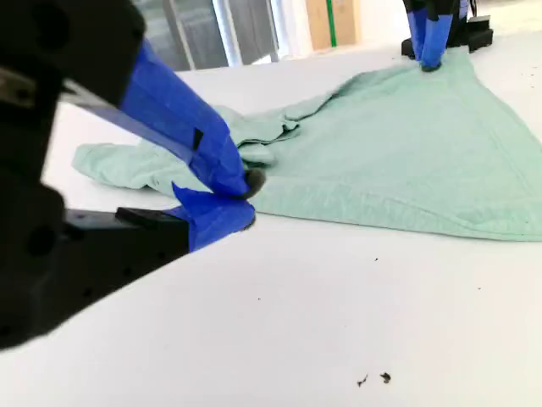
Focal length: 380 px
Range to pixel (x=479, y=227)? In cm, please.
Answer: 23.3 cm
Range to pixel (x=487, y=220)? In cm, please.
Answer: 23.7 cm
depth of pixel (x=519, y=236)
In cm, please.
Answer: 22.0 cm
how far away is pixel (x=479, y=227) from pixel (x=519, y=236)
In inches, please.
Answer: 0.8 in
